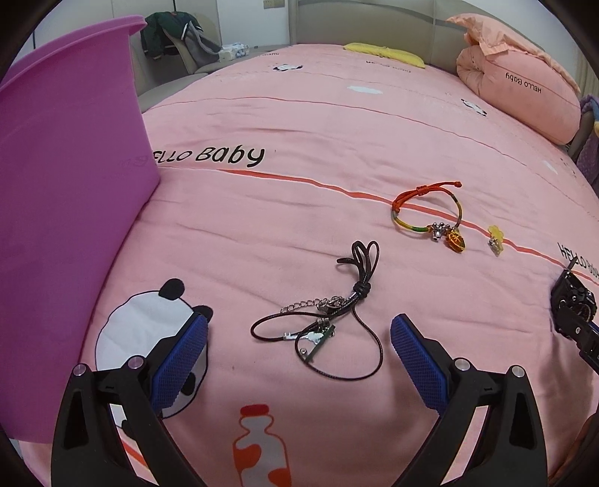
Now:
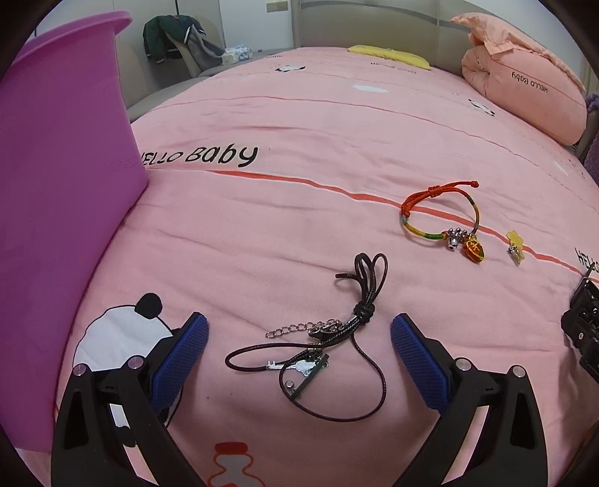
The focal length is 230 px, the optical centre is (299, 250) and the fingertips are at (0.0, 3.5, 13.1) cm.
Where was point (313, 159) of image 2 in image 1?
[315, 161]
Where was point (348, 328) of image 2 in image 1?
[349, 302]
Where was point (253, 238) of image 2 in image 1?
[266, 230]
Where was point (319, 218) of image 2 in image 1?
[321, 213]
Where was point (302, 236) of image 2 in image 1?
[308, 228]
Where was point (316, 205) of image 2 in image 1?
[318, 202]
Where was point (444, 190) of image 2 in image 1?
[430, 189]
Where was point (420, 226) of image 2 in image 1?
[409, 220]
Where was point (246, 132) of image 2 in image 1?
[252, 133]
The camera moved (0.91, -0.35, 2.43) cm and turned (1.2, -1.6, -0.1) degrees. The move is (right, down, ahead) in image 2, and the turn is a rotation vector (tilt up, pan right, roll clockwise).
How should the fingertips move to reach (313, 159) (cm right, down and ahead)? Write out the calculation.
In image 1: (315, 161)
Lens distortion: small
Corrected for the turn = (315, 161) rotated by (-1.2, 1.6, 0.1) degrees = (321, 166)
Shift in x = 321 - 313 = 8 px, too small to triangulate
Estimated depth ≈ 19.0 cm
Right of the camera ≈ 1.2 cm
Down from the camera ≈ -8.0 cm
Offset = (right, down, depth) - fingertips = (1.2, -8.0, 19.0) - (0.0, 3.5, 13.1) = (1.2, -11.5, 5.9) cm
Between the fingers? no
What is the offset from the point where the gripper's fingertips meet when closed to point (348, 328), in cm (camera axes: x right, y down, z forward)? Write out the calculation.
In image 1: (349, 302)
Lens distortion: too large to triangulate
Estimated depth ≈ 10.2 cm
Right of the camera ≈ 2.3 cm
Down from the camera ≈ 3.6 cm
Offset = (right, down, depth) - fingertips = (2.3, 3.6, 10.2) - (0.0, 3.5, 13.1) = (2.3, 0.1, -2.9) cm
Between the fingers? maybe
